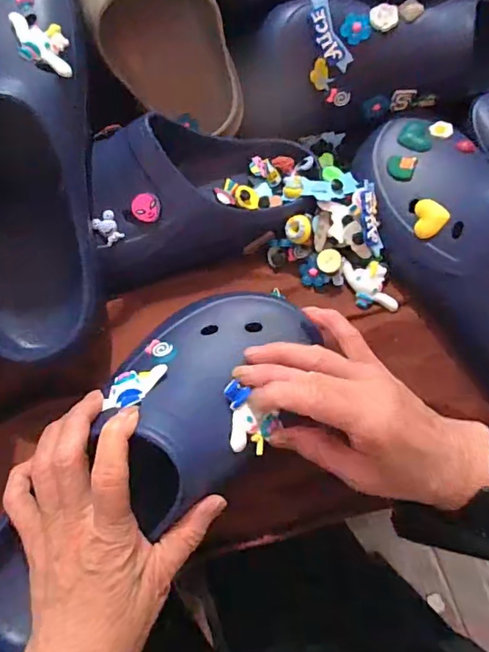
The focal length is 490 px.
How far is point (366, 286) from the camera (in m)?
0.430
